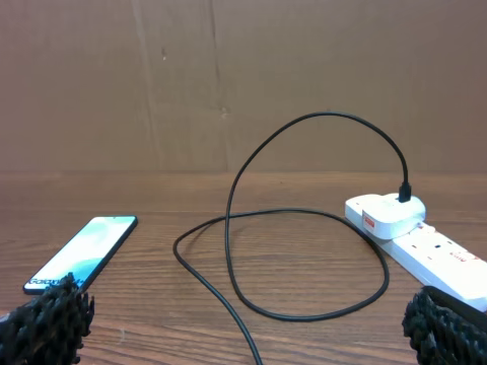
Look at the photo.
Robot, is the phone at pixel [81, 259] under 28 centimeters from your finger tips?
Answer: No.
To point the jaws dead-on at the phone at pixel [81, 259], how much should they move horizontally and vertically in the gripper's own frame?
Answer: 22.3 centimeters to the left, 19.2 centimeters down.
